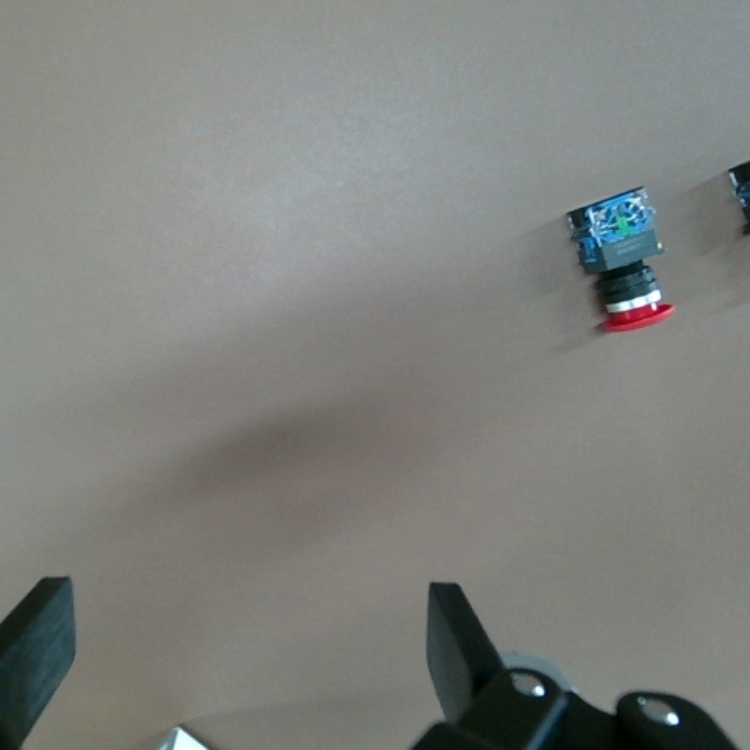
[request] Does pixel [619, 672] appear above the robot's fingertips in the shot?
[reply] no
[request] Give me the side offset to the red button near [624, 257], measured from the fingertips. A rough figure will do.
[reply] right by 20 centimeters
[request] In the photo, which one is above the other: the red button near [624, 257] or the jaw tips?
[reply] the red button near [624, 257]
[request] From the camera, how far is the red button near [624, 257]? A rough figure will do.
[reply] 34 centimeters
